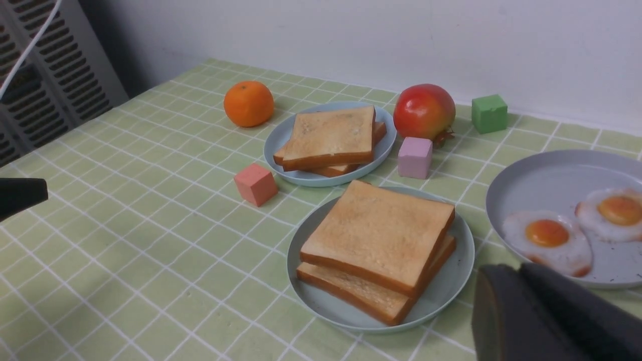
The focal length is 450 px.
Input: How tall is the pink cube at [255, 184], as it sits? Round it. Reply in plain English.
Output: I'd say 3 cm.
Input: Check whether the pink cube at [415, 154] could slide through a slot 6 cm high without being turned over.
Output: Yes.
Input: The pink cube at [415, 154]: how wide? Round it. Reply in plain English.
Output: About 4 cm.
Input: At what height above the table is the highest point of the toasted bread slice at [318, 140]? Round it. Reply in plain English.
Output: It reaches 4 cm.
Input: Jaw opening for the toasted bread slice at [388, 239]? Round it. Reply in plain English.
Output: 11 cm
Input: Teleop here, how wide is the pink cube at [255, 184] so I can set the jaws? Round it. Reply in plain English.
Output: About 5 cm across.
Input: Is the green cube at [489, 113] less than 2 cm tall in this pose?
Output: No.
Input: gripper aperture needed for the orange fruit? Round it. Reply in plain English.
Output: 8 cm or so.
